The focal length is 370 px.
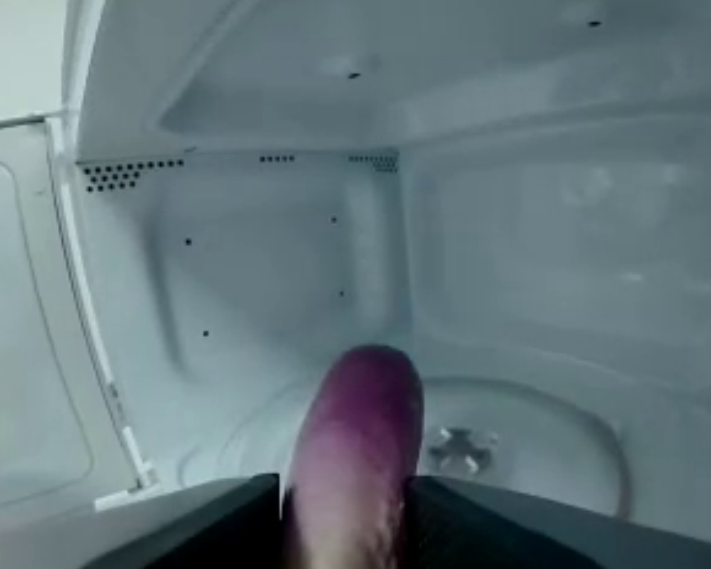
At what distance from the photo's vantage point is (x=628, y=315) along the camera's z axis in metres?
0.224

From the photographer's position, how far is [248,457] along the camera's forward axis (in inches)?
7.44

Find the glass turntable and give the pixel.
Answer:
[540,445]

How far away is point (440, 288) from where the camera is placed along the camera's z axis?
0.341 metres

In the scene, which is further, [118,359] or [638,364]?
[638,364]

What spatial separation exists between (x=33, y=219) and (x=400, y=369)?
202 millimetres

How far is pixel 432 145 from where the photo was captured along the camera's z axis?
30.3 cm

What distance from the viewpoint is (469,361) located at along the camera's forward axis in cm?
30.4

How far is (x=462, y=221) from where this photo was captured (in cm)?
31.1

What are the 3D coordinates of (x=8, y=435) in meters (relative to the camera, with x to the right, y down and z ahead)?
(-0.206, 0.089, 0.159)

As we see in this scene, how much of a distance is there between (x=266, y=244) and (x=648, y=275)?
0.267 meters

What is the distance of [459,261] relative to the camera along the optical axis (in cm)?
32.2

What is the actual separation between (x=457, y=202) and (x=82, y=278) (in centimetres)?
28.2

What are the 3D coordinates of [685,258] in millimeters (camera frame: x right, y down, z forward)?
(206, -17, 189)

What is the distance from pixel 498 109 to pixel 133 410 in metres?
0.302

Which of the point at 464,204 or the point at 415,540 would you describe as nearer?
the point at 415,540

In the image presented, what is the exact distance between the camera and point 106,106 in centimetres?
10.4

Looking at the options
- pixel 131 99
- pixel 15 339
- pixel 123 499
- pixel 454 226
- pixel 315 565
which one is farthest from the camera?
pixel 454 226
